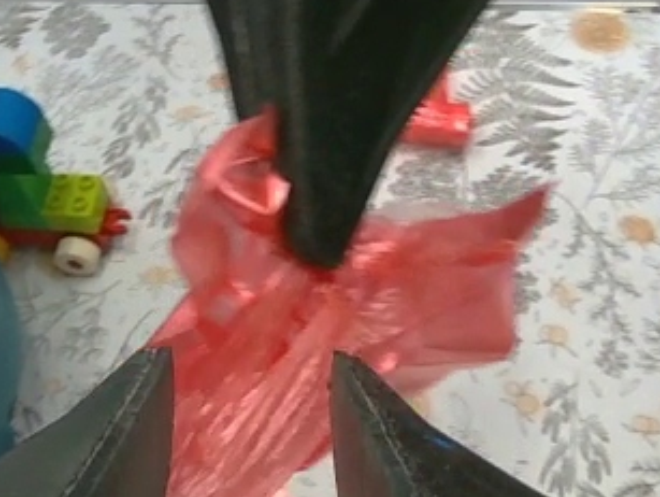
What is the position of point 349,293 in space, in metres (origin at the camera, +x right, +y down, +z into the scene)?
(0.003, 0.008, 0.157)

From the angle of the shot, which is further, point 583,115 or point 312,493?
point 583,115

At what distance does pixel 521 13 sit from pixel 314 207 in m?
0.550

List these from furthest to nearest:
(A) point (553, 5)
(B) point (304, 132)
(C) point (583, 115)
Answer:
(A) point (553, 5) > (C) point (583, 115) > (B) point (304, 132)

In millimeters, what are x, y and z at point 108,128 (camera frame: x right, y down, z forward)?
(-161, -87, 604)

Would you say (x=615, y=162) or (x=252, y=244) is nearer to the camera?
(x=252, y=244)

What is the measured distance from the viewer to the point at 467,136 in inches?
22.12

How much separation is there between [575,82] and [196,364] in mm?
509

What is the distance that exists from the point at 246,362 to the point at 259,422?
12 mm

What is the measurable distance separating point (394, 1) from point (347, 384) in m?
0.072

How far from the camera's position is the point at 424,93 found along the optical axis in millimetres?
164

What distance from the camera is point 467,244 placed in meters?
0.166

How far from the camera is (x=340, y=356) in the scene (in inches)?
5.53

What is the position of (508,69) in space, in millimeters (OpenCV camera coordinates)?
(126, -127, 617)

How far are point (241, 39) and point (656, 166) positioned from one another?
0.474 metres

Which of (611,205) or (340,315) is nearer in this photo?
(340,315)

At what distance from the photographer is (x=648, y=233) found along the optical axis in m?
0.534

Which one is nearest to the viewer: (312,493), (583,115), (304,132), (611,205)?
(304,132)

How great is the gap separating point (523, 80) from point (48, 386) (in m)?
0.383

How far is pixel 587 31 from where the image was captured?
2.085ft

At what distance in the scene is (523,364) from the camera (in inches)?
19.18

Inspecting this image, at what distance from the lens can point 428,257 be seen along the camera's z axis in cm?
16.4

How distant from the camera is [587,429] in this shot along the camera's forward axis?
18.28 inches
